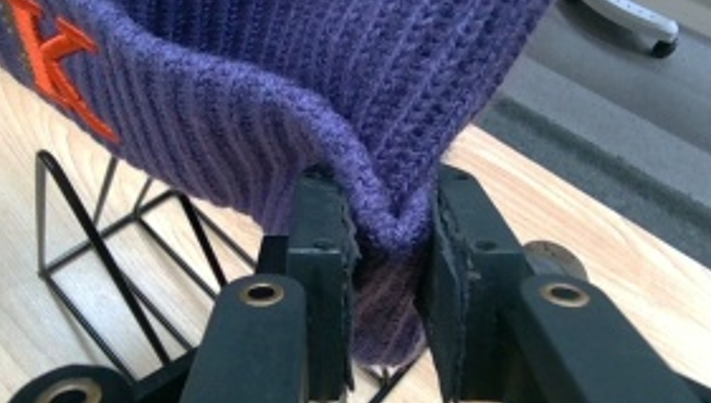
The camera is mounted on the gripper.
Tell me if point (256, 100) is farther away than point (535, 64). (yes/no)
No
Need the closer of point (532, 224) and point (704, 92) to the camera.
Point (532, 224)
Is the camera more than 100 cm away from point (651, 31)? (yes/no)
Yes
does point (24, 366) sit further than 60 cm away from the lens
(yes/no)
No
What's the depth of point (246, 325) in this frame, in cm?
~5.8 cm
